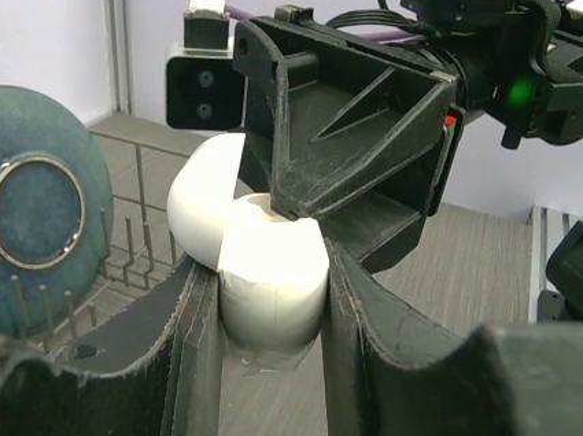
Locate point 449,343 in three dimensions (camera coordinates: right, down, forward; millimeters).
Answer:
(22, 17, 76)

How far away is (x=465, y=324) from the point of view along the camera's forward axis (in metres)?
0.577

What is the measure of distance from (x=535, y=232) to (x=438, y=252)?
0.530 feet

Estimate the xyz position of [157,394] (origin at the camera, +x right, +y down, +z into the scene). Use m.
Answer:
(-0.015, 0.020, 0.063)

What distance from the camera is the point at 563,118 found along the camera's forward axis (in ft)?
0.926

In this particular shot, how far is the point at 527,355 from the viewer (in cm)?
3.5

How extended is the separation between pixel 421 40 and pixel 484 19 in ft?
0.099

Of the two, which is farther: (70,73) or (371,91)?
(70,73)

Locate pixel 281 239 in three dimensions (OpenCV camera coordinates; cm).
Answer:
(-0.2, 0.4, 11.7)

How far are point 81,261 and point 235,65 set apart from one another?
1.018 ft

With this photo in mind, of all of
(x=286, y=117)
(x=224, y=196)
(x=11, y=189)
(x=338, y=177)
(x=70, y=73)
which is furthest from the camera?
(x=70, y=73)

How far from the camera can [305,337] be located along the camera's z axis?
4.60 inches

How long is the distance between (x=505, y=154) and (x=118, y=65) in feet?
2.165

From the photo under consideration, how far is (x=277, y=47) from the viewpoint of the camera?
0.223 metres

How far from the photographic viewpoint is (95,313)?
50.9cm

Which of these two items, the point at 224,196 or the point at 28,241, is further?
the point at 28,241

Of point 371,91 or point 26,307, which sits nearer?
point 371,91

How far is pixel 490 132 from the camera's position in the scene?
30.17 inches

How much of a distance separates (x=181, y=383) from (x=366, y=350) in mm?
27

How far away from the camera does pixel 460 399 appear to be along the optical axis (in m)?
0.042

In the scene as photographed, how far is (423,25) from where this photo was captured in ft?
0.847

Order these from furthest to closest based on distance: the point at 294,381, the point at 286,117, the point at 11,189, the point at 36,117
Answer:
the point at 294,381 → the point at 36,117 → the point at 11,189 → the point at 286,117

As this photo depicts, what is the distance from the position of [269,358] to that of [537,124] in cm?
22.8
